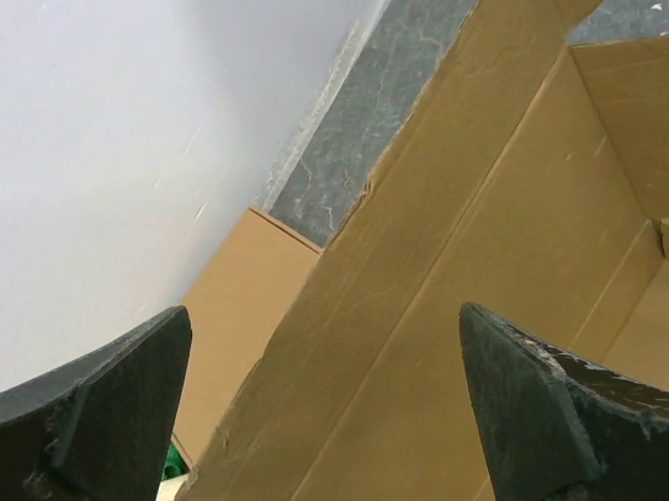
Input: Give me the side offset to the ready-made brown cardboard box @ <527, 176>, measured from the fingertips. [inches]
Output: right by 3.6 inches
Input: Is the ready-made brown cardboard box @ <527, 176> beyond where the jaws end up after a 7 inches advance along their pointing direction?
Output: no
